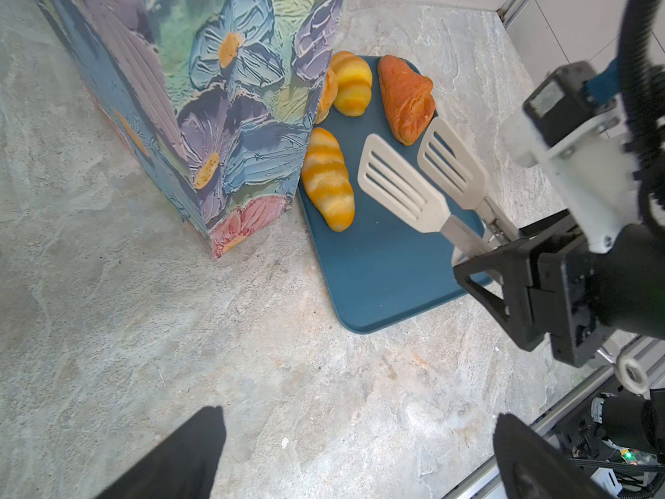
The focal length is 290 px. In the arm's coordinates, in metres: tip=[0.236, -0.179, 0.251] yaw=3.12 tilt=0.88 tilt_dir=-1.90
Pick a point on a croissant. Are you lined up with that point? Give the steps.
Croissant: at (405, 87)
Where the gripper would land if lowered vertically: (275, 388)
Offset right in the picture ≈ 0.144 m
Offset up in the picture ≈ 0.381 m
Picture right, in the arm's axes = (cos(yaw), sin(yaw)) = (cos(3.12), sin(3.12)) = (-1.000, 0.022)
Picture up, in the arm's axes = (-sin(yaw), cos(yaw)) = (-0.022, -1.000)
Move = offset right × picture right + offset up × picture up = 0.144 × (-1.000, 0.022) + 0.381 × (-0.022, -1.000) = (-0.152, -0.378) m
New position = tip + move = (0.236, -0.179) + (-0.152, -0.378) = (0.084, -0.557) m
Length of the move = √((-0.152)² + (-0.378)²) = 0.407 m
Lined up (within 0.02 m)? 0.407 ≥ 0.02, so no
